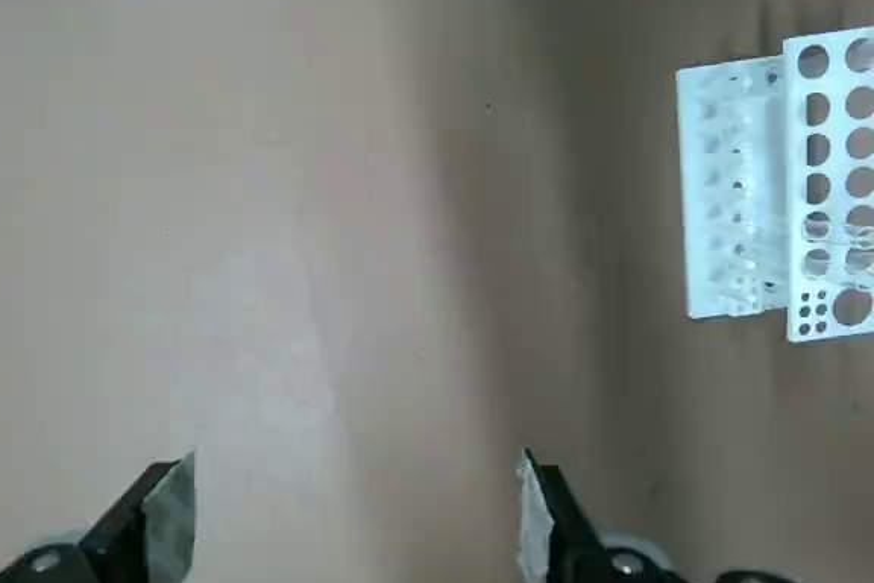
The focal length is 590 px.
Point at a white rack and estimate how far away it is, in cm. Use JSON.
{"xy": [798, 199], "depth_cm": 43.2}
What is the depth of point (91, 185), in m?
0.508
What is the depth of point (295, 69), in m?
0.496
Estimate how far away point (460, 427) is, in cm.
55.3
